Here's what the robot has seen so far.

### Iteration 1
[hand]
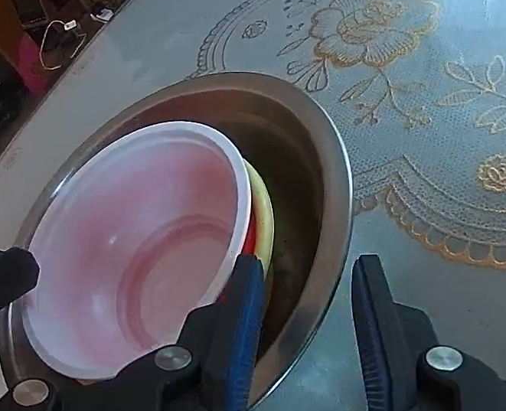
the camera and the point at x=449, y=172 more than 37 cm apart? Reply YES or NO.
NO
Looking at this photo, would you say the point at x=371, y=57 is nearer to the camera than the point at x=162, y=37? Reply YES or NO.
YES
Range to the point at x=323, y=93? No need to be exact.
around 26 cm

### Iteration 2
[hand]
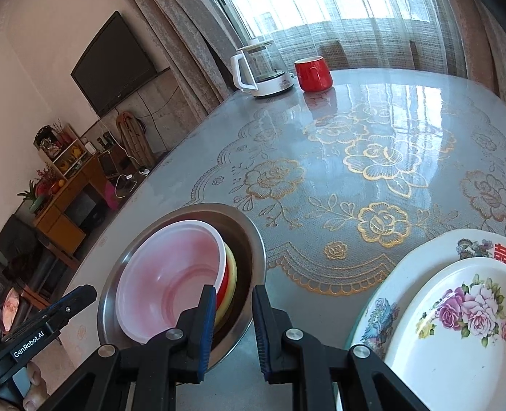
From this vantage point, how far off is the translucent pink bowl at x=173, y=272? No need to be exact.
around 21 cm
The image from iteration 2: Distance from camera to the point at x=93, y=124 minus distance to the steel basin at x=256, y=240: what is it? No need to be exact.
around 168 cm
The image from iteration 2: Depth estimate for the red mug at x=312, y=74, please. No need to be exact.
around 47 cm
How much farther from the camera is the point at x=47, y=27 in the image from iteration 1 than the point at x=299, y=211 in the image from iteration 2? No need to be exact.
159 cm
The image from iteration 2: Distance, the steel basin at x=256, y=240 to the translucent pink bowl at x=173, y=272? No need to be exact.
around 10 cm
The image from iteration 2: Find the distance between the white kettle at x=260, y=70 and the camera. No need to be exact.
around 56 cm
